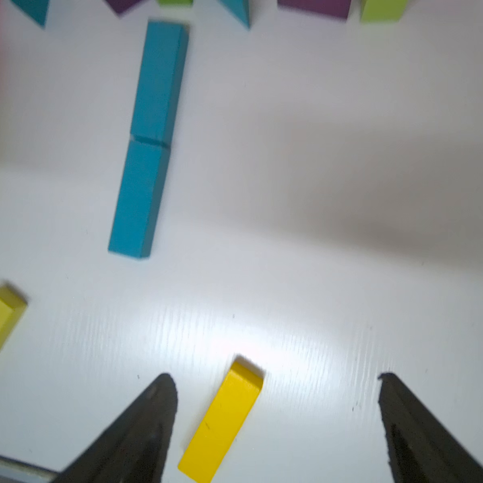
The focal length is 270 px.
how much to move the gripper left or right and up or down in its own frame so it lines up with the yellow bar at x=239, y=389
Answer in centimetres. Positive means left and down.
2.8, 11.4
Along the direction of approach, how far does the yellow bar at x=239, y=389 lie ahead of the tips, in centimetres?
8.2
